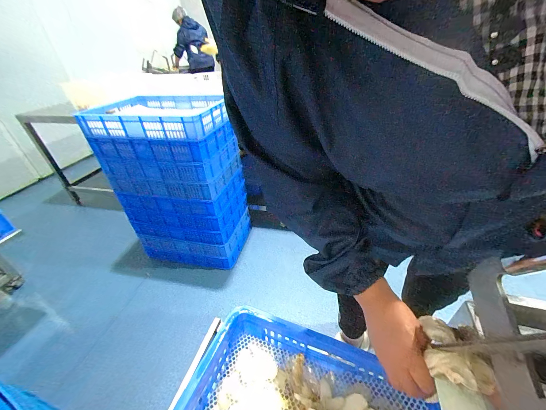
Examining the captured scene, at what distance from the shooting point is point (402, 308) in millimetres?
348

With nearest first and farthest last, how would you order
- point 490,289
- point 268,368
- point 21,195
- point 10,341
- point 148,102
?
point 490,289, point 268,368, point 10,341, point 148,102, point 21,195

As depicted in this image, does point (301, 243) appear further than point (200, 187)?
Yes

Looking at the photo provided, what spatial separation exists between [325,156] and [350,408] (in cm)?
41.4

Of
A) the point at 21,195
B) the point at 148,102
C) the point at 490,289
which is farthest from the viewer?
the point at 21,195

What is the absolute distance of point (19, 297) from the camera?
1136 millimetres

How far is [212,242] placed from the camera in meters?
1.222

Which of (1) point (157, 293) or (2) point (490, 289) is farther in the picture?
(1) point (157, 293)

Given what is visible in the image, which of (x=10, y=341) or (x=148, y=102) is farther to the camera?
(x=148, y=102)

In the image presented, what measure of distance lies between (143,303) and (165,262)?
256mm

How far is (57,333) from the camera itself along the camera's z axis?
0.992 meters

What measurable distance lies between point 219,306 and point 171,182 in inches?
26.10

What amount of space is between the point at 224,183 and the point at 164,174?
0.282 meters

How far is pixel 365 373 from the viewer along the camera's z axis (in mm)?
423

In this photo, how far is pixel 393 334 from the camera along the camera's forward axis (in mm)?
339

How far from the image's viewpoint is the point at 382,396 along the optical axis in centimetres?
39.3

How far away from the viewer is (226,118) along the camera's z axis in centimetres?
112.3

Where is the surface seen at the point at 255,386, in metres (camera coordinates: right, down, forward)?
(-0.031, 0.328, 0.421)

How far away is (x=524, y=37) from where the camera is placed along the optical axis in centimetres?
12.4

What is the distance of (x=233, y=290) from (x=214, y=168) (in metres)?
0.667

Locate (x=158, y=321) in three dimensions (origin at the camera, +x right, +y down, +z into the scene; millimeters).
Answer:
(-560, 569, 1141)

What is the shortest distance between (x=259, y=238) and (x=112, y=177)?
85.5cm

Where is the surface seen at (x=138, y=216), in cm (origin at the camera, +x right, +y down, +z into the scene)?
(-68.7, 5.9, 118.7)
